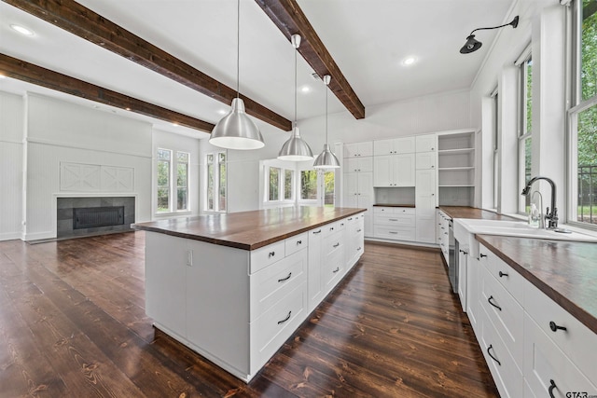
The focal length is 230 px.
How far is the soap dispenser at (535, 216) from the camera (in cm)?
193.7
